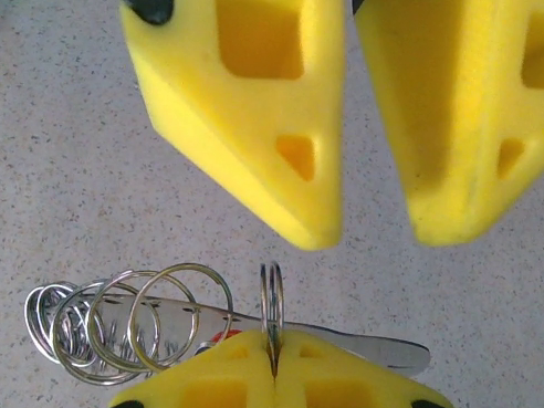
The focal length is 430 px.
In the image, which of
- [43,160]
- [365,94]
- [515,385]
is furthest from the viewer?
[365,94]

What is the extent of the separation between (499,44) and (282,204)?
0.114ft

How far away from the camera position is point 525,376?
413 millimetres

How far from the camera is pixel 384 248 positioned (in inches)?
16.26

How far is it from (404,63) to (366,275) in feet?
1.096

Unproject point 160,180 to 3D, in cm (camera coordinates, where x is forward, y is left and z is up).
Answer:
(36.2, 9.3, 2.0)

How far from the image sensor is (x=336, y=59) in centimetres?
5.2

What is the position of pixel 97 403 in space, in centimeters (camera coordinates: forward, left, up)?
(28.7, 11.5, -13.2)

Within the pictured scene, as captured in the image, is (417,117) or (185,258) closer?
(417,117)

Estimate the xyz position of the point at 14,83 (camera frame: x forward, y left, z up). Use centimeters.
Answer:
(34.9, 21.2, 9.9)

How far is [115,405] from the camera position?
6.4cm

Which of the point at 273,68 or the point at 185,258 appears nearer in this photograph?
the point at 273,68

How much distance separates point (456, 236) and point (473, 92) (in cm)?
2.1

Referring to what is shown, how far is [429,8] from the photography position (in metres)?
0.070

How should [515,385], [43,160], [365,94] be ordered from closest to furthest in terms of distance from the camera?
[43,160]
[515,385]
[365,94]

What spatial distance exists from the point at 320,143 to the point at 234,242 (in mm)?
314

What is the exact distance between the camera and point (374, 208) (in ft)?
1.400

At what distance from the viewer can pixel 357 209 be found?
1.375 ft

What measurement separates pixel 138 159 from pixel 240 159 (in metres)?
0.329

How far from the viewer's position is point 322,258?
386mm

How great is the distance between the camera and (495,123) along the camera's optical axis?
0.057 meters

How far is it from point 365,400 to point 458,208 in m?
0.034
